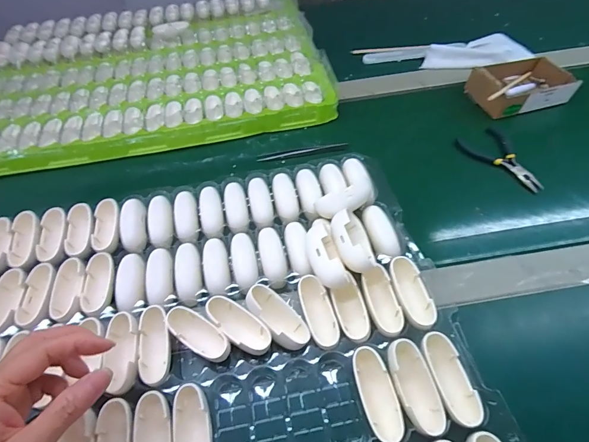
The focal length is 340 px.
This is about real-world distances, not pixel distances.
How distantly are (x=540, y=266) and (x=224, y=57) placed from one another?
0.56 meters

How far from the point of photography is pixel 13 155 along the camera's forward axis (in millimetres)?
454

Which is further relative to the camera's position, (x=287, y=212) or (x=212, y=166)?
(x=212, y=166)

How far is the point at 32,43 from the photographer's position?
0.61 metres

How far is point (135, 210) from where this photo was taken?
1.322 ft

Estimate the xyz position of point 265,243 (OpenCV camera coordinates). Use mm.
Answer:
(-34, 25, 388)

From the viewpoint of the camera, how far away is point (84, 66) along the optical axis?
57.7 centimetres

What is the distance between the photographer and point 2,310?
13.04 inches

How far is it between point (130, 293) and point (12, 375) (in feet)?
0.50

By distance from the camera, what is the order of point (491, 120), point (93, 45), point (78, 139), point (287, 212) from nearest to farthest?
point (287, 212) < point (78, 139) < point (491, 120) < point (93, 45)

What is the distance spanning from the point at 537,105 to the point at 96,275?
647 mm

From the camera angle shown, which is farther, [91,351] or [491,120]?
[491,120]

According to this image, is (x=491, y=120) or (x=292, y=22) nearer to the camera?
(x=491, y=120)

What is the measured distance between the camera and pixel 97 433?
0.27m

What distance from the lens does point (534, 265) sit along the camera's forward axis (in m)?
0.39

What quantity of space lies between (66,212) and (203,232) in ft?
0.57

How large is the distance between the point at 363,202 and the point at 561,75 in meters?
0.41

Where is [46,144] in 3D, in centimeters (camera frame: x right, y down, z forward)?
(-37.0, -11.4, 47.5)

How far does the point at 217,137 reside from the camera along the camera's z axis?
502 millimetres

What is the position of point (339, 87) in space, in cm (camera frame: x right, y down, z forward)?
(7.0, -21.2, 54.2)

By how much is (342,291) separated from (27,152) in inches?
18.75

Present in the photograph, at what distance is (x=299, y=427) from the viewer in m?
0.30

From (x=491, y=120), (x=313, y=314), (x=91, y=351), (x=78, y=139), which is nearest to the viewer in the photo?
(x=91, y=351)
